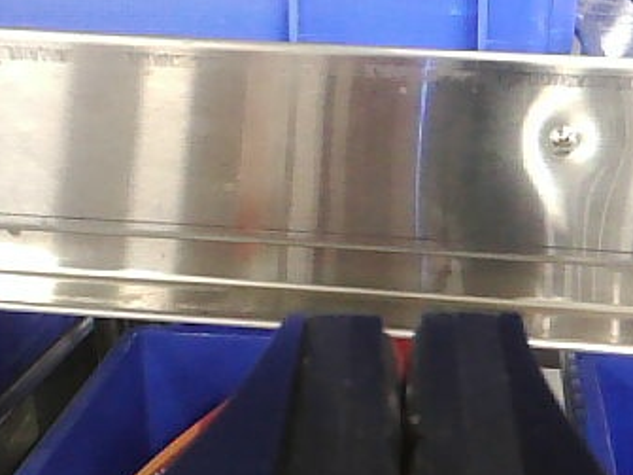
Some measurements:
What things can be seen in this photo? A shiny metal panel, blue plastic bins, a dark two-fingered gripper and part of an orange object are in view.
What's the distance between the surface at column 189, row 381 and the point at column 409, row 171, in centimeters? Roughly 68cm
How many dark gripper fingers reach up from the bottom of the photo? Two fingers
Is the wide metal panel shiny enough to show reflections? Yes, its surface shows streaks of reflected light and colour.
